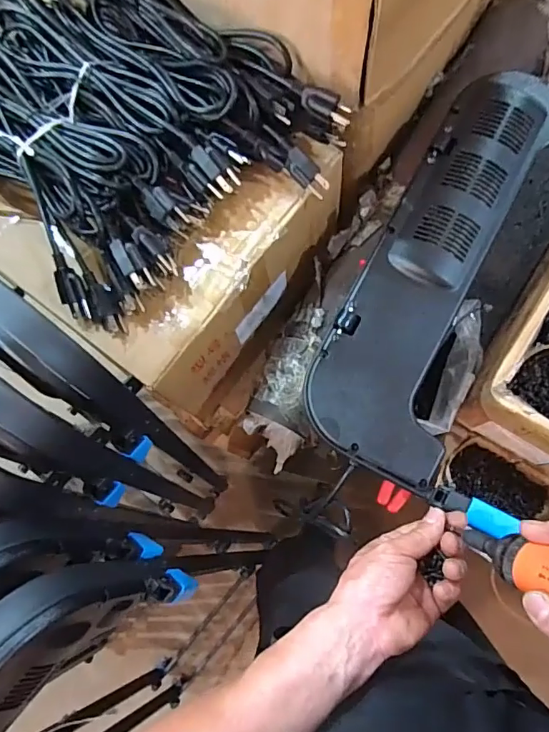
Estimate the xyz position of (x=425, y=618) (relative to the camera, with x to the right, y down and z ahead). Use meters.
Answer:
(0.136, 0.227, 0.412)

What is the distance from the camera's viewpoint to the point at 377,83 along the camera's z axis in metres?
0.545

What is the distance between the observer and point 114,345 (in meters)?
0.552

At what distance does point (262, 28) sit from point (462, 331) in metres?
0.400

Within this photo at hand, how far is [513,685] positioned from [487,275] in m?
0.599

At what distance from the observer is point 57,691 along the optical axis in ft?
4.082

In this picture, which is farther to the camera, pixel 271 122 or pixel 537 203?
pixel 537 203

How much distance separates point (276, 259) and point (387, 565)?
0.365m

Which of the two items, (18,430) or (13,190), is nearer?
(18,430)

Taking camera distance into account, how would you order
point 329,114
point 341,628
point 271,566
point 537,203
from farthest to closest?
point 271,566, point 537,203, point 329,114, point 341,628

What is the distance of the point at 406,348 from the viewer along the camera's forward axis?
21.12 inches

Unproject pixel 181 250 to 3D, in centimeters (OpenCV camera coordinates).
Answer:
(-10.2, -12.5, 57.7)

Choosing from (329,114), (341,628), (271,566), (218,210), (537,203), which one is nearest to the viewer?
(341,628)

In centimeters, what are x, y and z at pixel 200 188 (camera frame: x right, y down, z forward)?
(-7.6, -18.4, 55.5)

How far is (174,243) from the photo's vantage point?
571mm

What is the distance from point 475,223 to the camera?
555mm

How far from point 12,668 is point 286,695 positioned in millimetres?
219

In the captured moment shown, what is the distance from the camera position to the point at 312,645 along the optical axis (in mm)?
376

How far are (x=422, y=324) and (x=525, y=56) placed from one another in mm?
403

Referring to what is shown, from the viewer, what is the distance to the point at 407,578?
402mm

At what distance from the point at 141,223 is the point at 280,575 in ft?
2.533

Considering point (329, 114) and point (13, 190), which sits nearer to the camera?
point (329, 114)

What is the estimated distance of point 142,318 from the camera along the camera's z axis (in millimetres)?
550
